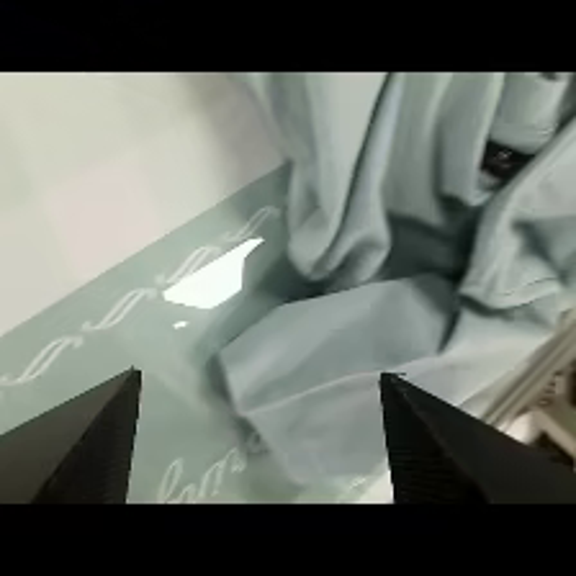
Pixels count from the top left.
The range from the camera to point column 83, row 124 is 21.6 centimeters.
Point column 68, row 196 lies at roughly 22.1 centimeters from the camera.
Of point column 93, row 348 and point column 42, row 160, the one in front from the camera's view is point column 42, row 160.
